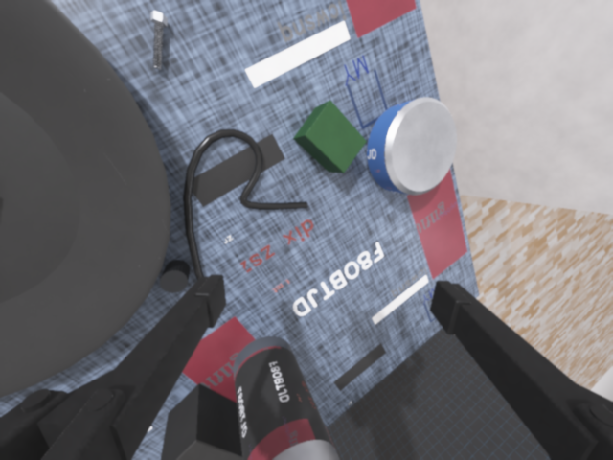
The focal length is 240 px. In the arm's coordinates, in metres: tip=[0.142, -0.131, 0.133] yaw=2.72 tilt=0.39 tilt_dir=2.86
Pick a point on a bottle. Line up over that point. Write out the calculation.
Bottle: pixel (277, 405)
Spot straight below the gripper: (272, 231)
Offset right in the image ≈ -0.017 m, after correcting for the viewing angle (in raw pixels, the point is right of the landing spot)
Offset up in the image ≈ -0.113 m
Image right, in the arm's axes = (cos(yaw), sin(yaw)) = (cos(2.72), sin(2.72)) = (-0.912, 0.409)
Image up, in the arm's axes = (-sin(yaw), cos(yaw)) = (-0.409, -0.912)
Move = offset right * image right + offset up * image up = -0.017 * (-0.912, 0.409) + (-0.113) * (-0.409, -0.912) = (0.062, 0.096) m
Goal = tip + move = (0.142, -0.131) + (0.062, 0.096) = (0.204, -0.035) m
Length of the move = sqrt(0.062^2 + 0.096^2) = 0.114 m
Lined up before moving (within 0.02 m)? 0.114 >= 0.02, so no
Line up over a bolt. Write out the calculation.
Bolt: pixel (158, 36)
Spot straight below the gripper: (272, 231)
Offset right in the image ≈ -0.073 m
Offset up in the image ≈ 0.136 m
Image right, in the arm's axes = (cos(yaw), sin(yaw)) = (cos(2.72), sin(2.72)) = (-0.912, 0.409)
Image up, in the arm's axes = (-sin(yaw), cos(yaw)) = (-0.409, -0.912)
Move = offset right * image right + offset up * image up = -0.073 * (-0.912, 0.409) + 0.136 * (-0.409, -0.912) = (0.011, -0.154) m
Goal = tip + move = (0.142, -0.131) + (0.011, -0.154) = (0.153, -0.285) m
Length of the move = sqrt(0.011^2 + (-0.154)^2) = 0.154 m
Lined up before moving (within 0.02 m)? 0.154 >= 0.02, so no
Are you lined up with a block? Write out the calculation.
Block: pixel (329, 138)
Spot straight below the gripper: (272, 231)
Offset right in the image ≈ 0.040 m
Offset up in the image ≈ 0.080 m
Image right, in the arm's axes = (cos(yaw), sin(yaw)) = (cos(2.72), sin(2.72)) = (-0.912, 0.409)
Image up, in the arm's axes = (-sin(yaw), cos(yaw)) = (-0.409, -0.912)
Move = offset right * image right + offset up * image up = 0.040 * (-0.912, 0.409) + 0.080 * (-0.409, -0.912) = (-0.069, -0.057) m
Goal = tip + move = (0.142, -0.131) + (-0.069, -0.057) = (0.073, -0.188) m
Length of the move = sqrt((-0.069)^2 + (-0.057)^2) = 0.089 m
Lined up (within 0.02 m)? 0.089 >= 0.02, so no
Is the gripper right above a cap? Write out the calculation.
Cap: pixel (175, 276)
Spot straight below the gripper: (272, 231)
Offset right in the image ≈ -0.080 m
Offset up in the image ≈ -0.023 m
Image right, in the arm's axes = (cos(yaw), sin(yaw)) = (cos(2.72), sin(2.72)) = (-0.912, 0.409)
Image up, in the arm's axes = (-sin(yaw), cos(yaw)) = (-0.409, -0.912)
Move = offset right * image right + offset up * image up = -0.080 * (-0.912, 0.409) + (-0.023) * (-0.409, -0.912) = (0.082, -0.012) m
Goal = tip + move = (0.142, -0.131) + (0.082, -0.012) = (0.224, -0.143) m
Length of the move = sqrt(0.082^2 + (-0.012)^2) = 0.083 m
Lined up (within 0.02 m)? 0.083 >= 0.02, so no
